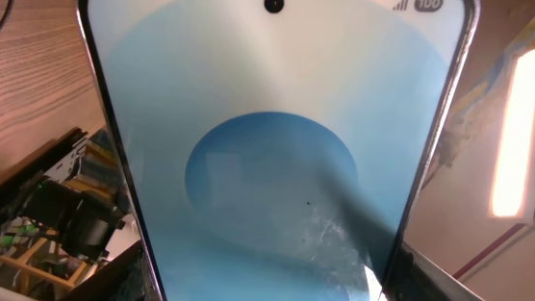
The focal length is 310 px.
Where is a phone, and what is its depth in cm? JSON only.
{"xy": [276, 72], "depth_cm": 6.2}
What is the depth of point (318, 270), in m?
0.09
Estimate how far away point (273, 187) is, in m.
0.08
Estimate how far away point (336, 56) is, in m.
0.06
